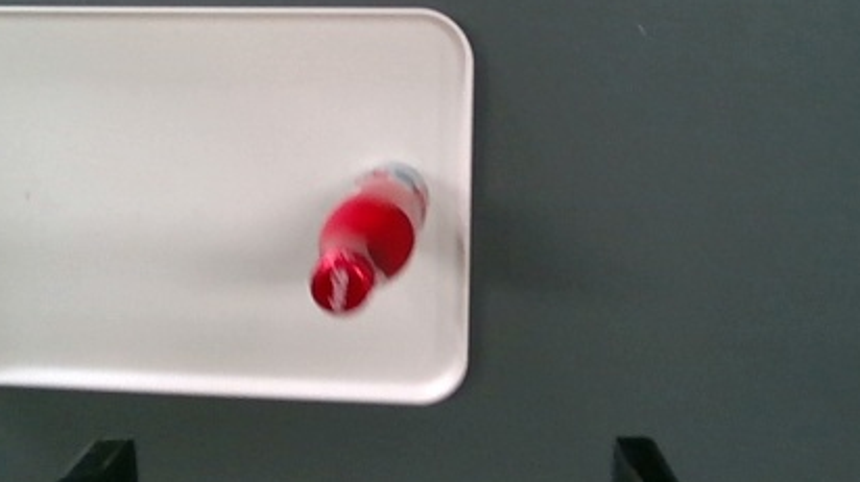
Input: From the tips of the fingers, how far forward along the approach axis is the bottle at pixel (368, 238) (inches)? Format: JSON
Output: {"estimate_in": 9.7}
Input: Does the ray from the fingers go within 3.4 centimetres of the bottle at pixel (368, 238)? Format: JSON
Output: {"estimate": true}
